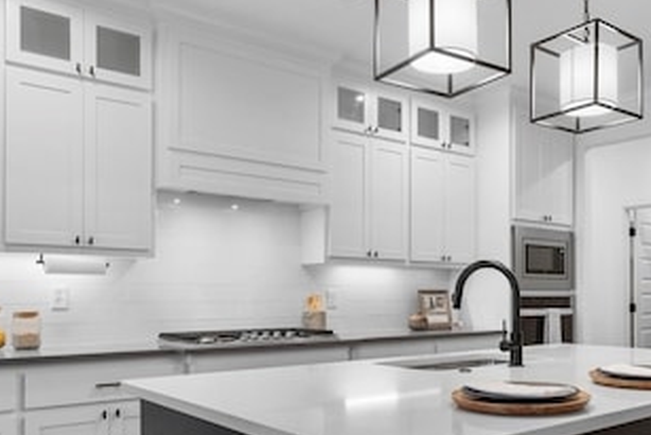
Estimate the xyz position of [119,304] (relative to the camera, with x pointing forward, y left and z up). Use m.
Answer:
(3.98, 1.10, -0.49)

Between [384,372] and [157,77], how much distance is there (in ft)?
7.68

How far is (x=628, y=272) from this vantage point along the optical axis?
5391mm

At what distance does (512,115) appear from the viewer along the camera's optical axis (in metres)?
5.02

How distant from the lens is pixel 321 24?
4113 mm

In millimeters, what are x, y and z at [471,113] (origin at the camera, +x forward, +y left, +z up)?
(5320, -1141, 794)

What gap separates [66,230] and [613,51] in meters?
2.62

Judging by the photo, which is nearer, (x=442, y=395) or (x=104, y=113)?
(x=442, y=395)

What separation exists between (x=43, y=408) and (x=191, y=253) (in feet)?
4.37

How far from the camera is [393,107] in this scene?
4.89m

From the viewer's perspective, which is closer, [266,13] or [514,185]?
[266,13]

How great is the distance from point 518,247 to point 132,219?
2629mm

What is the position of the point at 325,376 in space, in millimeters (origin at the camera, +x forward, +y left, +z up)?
(2109, -4, -491)

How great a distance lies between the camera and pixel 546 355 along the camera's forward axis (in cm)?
269

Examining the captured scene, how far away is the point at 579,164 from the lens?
5383 mm

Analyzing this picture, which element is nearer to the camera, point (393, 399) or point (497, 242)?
point (393, 399)

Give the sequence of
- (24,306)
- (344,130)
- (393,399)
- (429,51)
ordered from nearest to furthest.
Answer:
(393,399) → (429,51) → (24,306) → (344,130)

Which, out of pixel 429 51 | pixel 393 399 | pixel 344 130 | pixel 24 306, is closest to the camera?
pixel 393 399

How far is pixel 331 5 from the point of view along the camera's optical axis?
12.6 feet

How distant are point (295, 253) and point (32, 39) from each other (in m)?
1.90

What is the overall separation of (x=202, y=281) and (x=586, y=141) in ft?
10.4

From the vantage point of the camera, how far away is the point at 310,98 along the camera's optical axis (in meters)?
4.45

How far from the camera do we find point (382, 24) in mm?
4088
